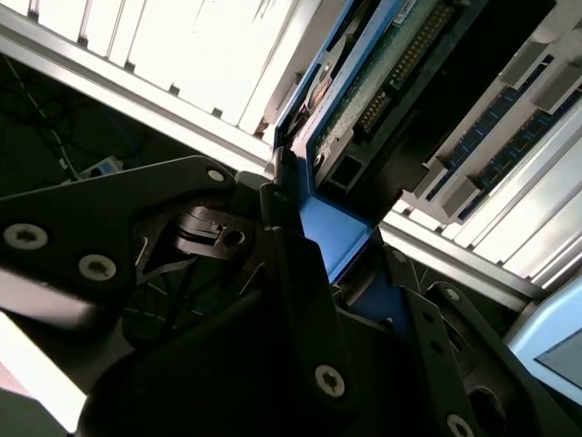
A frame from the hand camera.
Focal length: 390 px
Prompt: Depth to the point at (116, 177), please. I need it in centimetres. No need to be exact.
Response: Depth: 9cm.

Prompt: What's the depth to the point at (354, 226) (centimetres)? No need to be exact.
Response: Its depth is about 13cm.

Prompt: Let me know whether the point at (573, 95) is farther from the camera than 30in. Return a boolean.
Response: False

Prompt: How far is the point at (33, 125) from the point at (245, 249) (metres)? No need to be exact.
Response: I get 1.38m.

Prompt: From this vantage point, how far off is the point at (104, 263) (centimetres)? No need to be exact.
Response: Looks like 7cm.

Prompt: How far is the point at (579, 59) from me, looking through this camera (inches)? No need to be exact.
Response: 12in.

